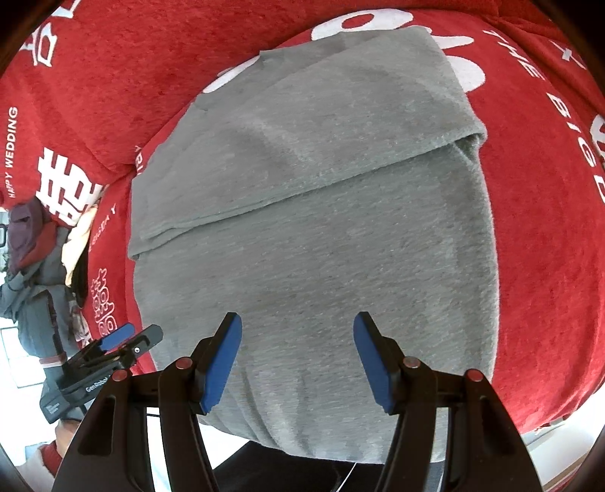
Q: How far is pixel (x=226, y=226) from where the picture was taken? Answer in a sentence.
A: As far as I can tell, pixel (x=226, y=226) is 8.3 in from the camera.
Q: When you look at this picture and think about how far things are from the camera, which would you say is nearer, pixel (x=212, y=83) or pixel (x=306, y=129)? Answer in a sentence.
A: Looking at pixel (x=212, y=83) and pixel (x=306, y=129), what sits nearer the lens is pixel (x=306, y=129).
Q: Let me know whether pixel (x=174, y=293) is farther from the camera than 18 in.
A: no
Q: Could you figure out which of pixel (x=218, y=154) and pixel (x=207, y=382) is farther away? Answer in a sentence.
A: Between pixel (x=207, y=382) and pixel (x=218, y=154), the one that lies farther from the camera is pixel (x=218, y=154).
Q: How far away does pixel (x=408, y=379) sit from the point where this was shot? Answer in a sentence.
A: Looking through the camera, pixel (x=408, y=379) is about 2.7 in away.
Q: Next, the distance between pixel (x=207, y=382) and pixel (x=174, y=293). Answer in a sentence.
A: A straight line from pixel (x=207, y=382) to pixel (x=174, y=293) would be 8.1 in long.
